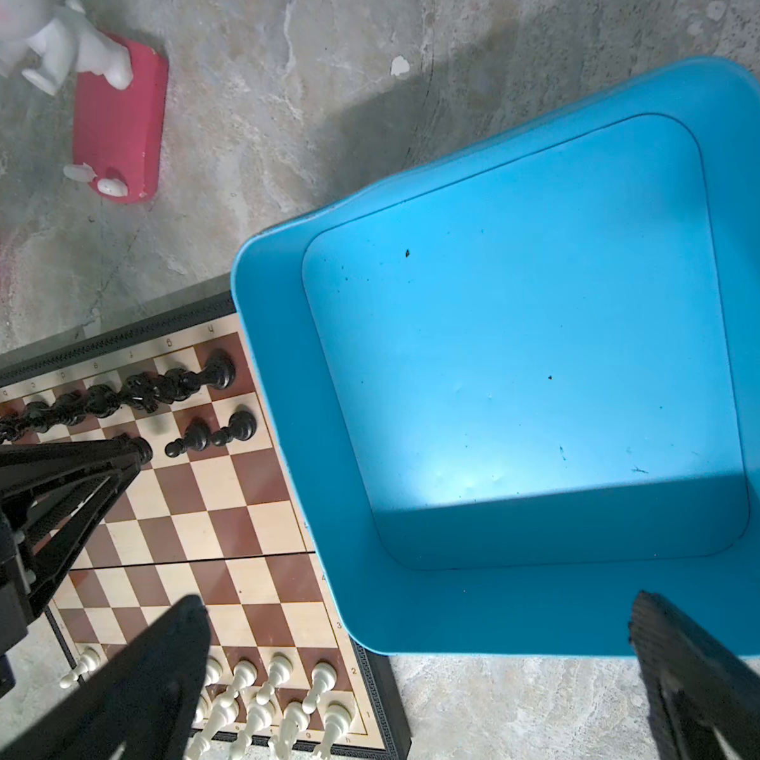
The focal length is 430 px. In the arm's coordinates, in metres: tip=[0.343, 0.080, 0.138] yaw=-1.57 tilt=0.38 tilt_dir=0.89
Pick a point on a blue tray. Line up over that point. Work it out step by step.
Blue tray: pixel (521, 325)
Spot straight below the gripper: (490, 421)
Gap right in the picture ≈ 0.013 m
Gap up in the picture ≈ 0.046 m
Picture right, in the arm's axes = (cos(yaw), sin(yaw)) = (cos(-1.57), sin(-1.57)) = (0.001, -1.000)
Picture up, in the arm's axes = (-sin(yaw), cos(yaw)) = (1.000, 0.001)
Move = gap right × picture right + gap up × picture up = 0.013 × (0.001, -1.000) + 0.046 × (1.000, 0.001) = (0.046, -0.013) m
Target = tip + move = (0.343, 0.080) + (0.046, -0.013) = (0.389, 0.067) m
Length of the move = √(0.046² + (-0.013)²) = 0.048 m
Lined up to begin with (within 0.02 m)? 0.048 ≥ 0.02, so no
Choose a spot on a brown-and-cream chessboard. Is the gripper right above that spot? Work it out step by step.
Brown-and-cream chessboard: pixel (204, 531)
Spot straight below the gripper: (490, 421)
Gap right in the picture ≈ -0.176 m
Gap up in the picture ≈ -0.081 m
Picture right, in the arm's axes = (cos(yaw), sin(yaw)) = (cos(-1.57), sin(-1.57)) = (0.001, -1.000)
Picture up, in the arm's axes = (-sin(yaw), cos(yaw)) = (1.000, 0.001)
Move = gap right × picture right + gap up × picture up = -0.176 × (0.001, -1.000) + (-0.081) × (1.000, 0.001) = (-0.081, 0.176) m
Target = tip + move = (0.343, 0.080) + (-0.081, 0.176) = (0.262, 0.256) m
Length of the move = √((-0.081)² + 0.176²) = 0.194 m
Lined up (within 0.02 m)? 0.194 ≥ 0.02, so no
